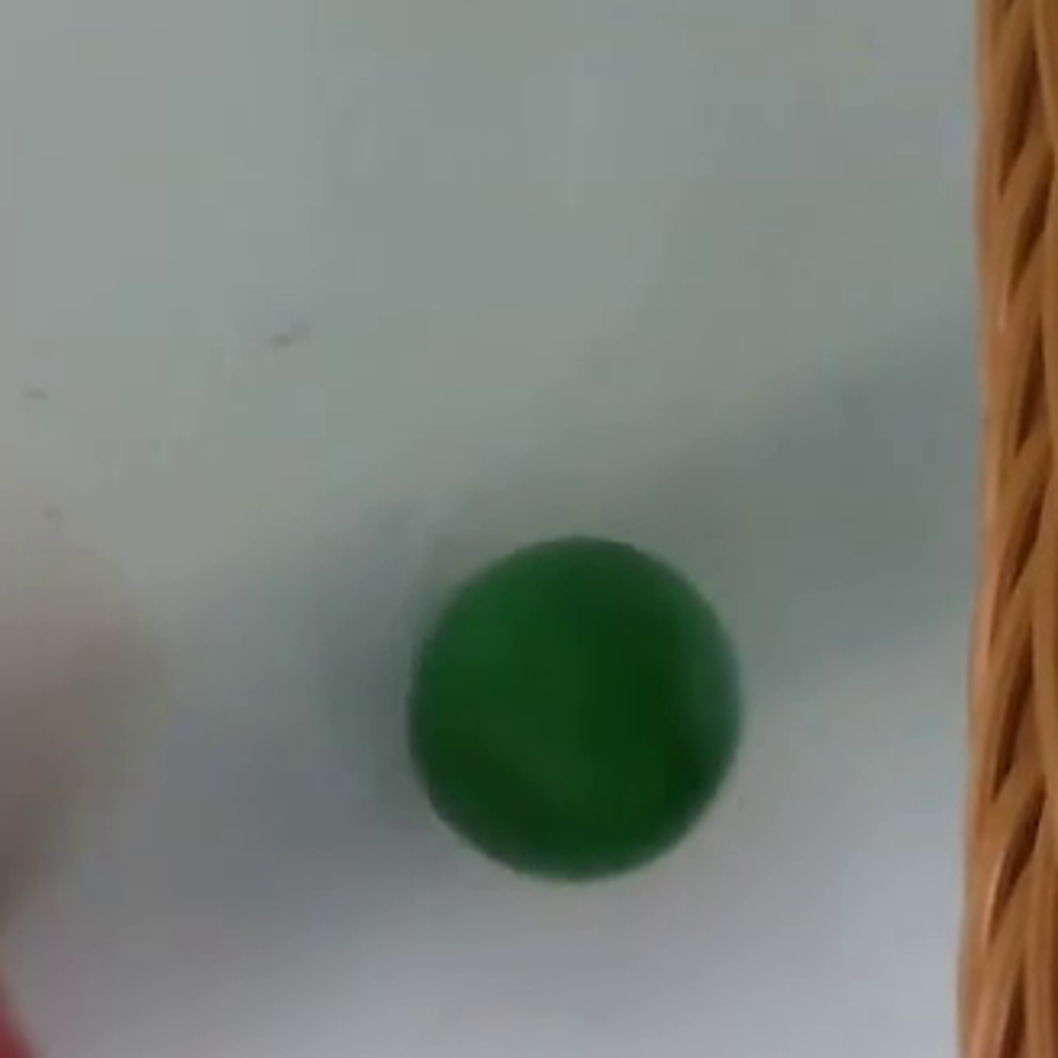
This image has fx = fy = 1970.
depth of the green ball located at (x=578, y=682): 24.5 cm
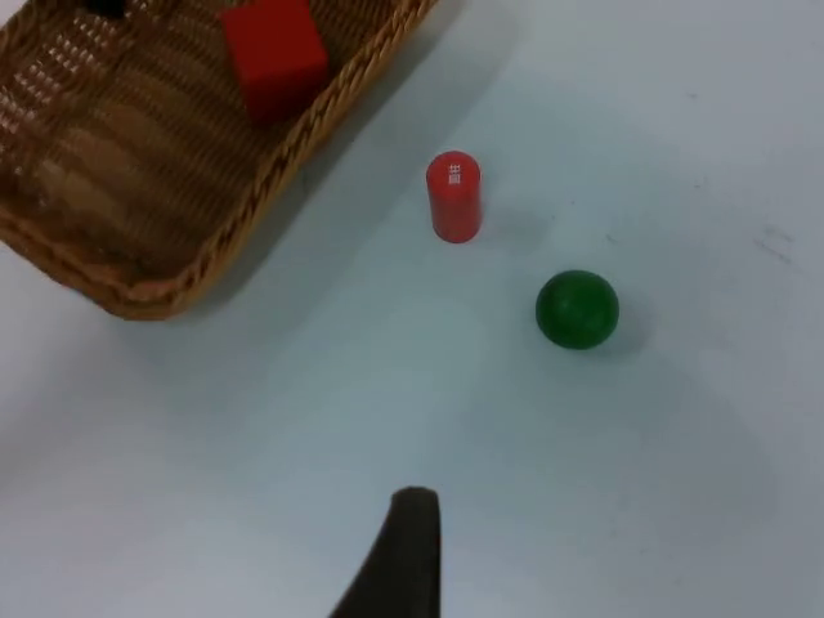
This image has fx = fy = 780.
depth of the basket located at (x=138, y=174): 50.4 cm
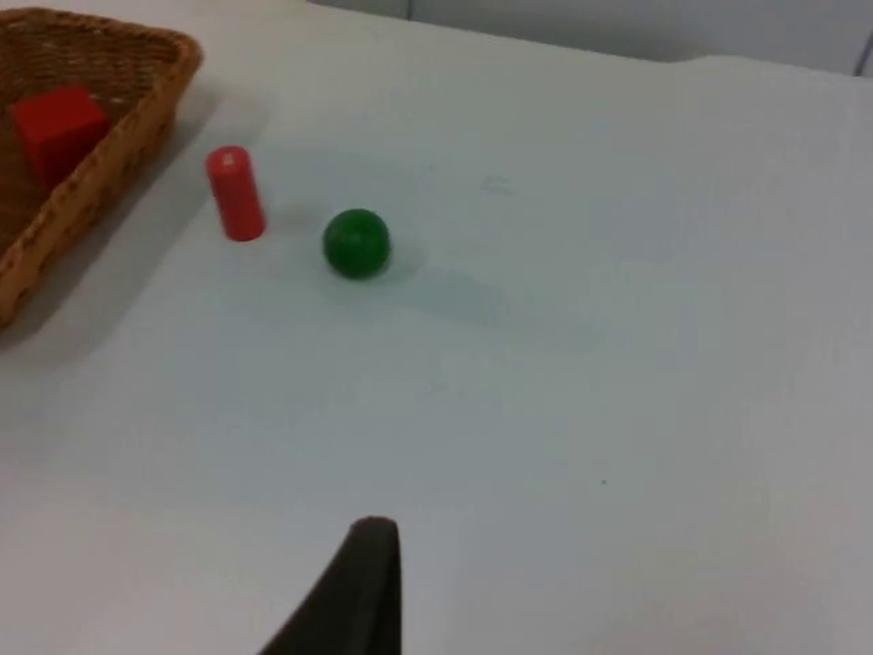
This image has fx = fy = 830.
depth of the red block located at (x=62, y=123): 57.5 cm
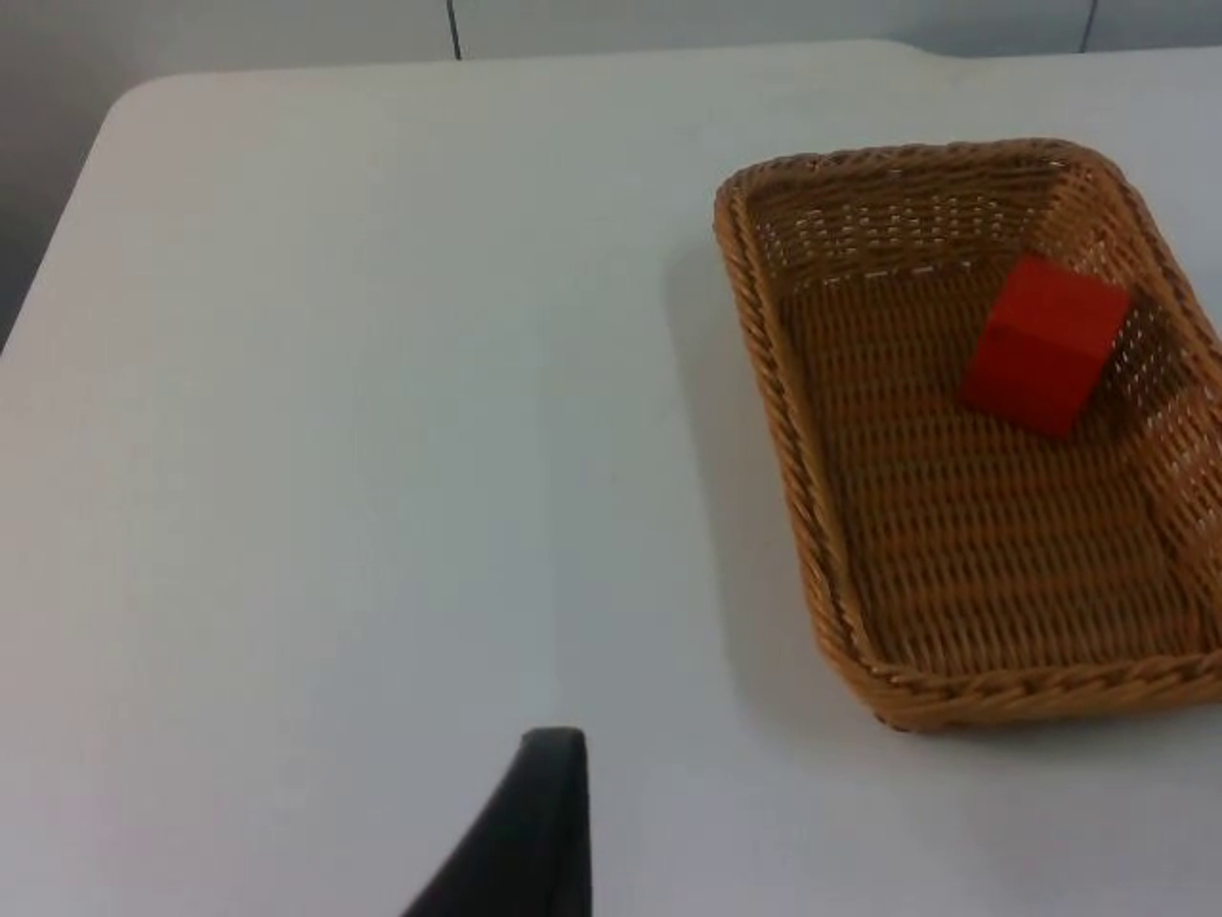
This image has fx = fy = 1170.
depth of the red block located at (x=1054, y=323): 49.1 cm
